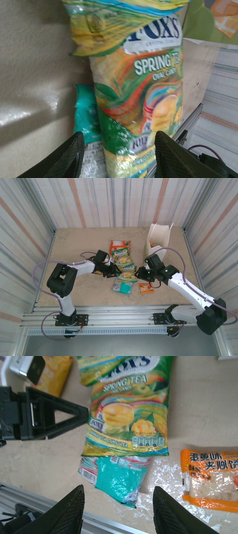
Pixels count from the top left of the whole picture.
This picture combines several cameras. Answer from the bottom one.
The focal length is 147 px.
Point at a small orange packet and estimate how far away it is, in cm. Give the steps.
Position in the image: (212, 478)
Edge pixels: (209, 452), (209, 508)
Size in pixels = 508 − 452 = 56 px
True size ≈ 7.2 cm
Depth = focal length × true size / size in pixels = 147 × 7.2 / 56 = 18.9 cm
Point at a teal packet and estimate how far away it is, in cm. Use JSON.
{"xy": [119, 478], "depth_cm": 22.3}
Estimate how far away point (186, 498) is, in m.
0.204
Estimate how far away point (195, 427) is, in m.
0.193
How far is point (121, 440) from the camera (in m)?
0.199
